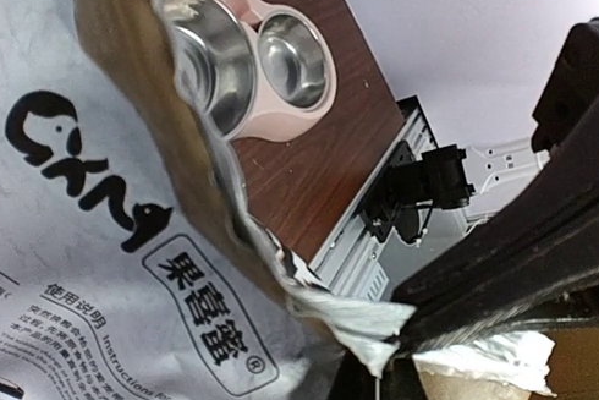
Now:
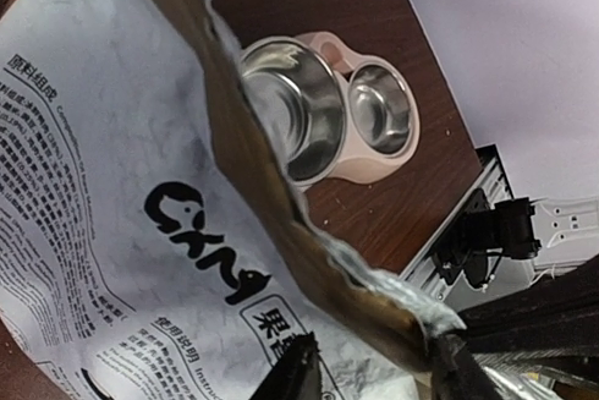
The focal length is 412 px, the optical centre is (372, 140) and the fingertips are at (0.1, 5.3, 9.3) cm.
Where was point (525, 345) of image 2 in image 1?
[500, 303]
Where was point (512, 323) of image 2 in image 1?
[475, 280]
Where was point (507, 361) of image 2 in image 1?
[480, 331]
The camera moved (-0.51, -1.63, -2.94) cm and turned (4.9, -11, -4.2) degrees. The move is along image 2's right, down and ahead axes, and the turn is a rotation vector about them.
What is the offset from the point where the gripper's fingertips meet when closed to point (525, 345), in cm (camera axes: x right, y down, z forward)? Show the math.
Match in image 1: (500, 303)
Lens distortion: too large to triangulate
Depth ~ 9.2 cm
Right of the camera ~ 3.9 cm
Down from the camera ~ 5.3 cm
From the fingertips = (right, down, depth) - fingertips = (3.9, 5.3, 9.2) - (0.1, 5.3, 9.3) = (3.8, 0.0, -0.1) cm
Between the fingers? maybe
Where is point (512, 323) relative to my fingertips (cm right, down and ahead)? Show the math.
Match in image 1: (475, 280)
Lens distortion: too large to triangulate
Depth ~ 9.9 cm
Right of the camera ~ 3.8 cm
Down from the camera ~ 4.9 cm
From the fingertips = (right, down, depth) - fingertips = (3.8, 4.9, 9.9) - (0.1, 5.3, 9.3) = (3.7, -0.4, 0.6) cm
Between the fingers? maybe
